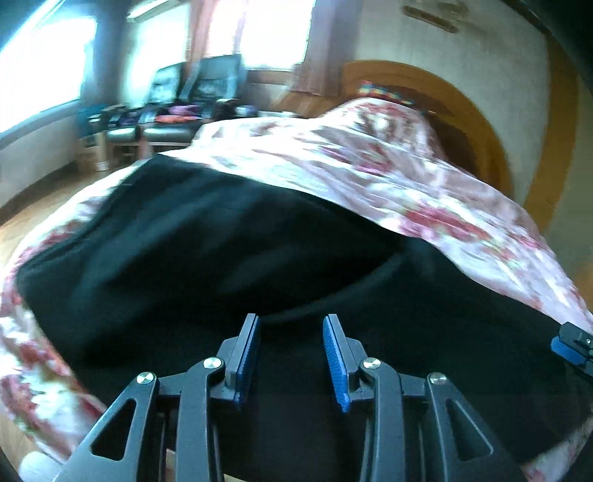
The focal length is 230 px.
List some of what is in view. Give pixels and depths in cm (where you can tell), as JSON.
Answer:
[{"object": "black pants", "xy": [193, 252], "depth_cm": 13.0}, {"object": "floral bedspread", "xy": [389, 174]}]

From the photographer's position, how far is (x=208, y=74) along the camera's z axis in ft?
4.699

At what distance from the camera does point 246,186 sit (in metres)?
0.173

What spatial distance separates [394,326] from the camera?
0.141 m

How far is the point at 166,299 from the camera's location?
11.3cm

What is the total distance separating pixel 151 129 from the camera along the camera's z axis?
50.98 inches

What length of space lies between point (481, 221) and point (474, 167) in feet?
5.087

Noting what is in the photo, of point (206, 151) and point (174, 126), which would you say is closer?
point (206, 151)

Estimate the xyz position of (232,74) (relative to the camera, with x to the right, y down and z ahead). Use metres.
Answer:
(-0.492, -1.551, 1.405)

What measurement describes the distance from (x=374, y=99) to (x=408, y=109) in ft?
0.789

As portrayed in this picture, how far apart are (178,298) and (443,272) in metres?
0.227

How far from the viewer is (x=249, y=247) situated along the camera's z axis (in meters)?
0.146

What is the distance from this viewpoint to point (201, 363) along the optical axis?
0.073 meters

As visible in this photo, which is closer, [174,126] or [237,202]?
[237,202]

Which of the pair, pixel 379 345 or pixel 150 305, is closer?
pixel 150 305

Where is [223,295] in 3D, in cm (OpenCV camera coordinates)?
(-3.9, 2.1, 12.7)

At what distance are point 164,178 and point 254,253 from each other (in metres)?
0.104

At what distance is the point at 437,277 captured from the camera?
184 millimetres
